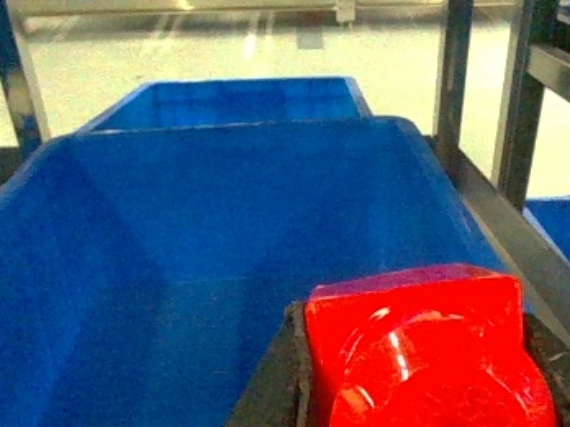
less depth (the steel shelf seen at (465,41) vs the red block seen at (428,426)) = the red block
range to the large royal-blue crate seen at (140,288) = 27 inches
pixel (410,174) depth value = 22 inches
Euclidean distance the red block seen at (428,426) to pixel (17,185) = 20 inches
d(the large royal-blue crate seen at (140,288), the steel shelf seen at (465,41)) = 25 inches
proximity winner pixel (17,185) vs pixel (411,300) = pixel (411,300)
